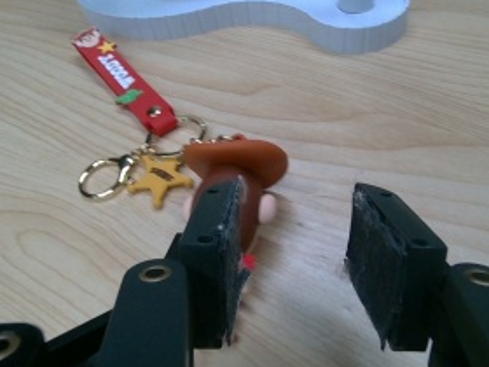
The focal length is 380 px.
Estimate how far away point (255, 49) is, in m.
0.222
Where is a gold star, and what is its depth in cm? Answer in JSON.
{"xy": [161, 179], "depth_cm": 17.1}
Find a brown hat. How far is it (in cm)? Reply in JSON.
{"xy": [255, 156], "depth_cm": 12.6}
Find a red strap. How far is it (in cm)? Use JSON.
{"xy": [135, 91], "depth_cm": 20.2}
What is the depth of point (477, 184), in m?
0.152
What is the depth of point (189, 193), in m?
0.167
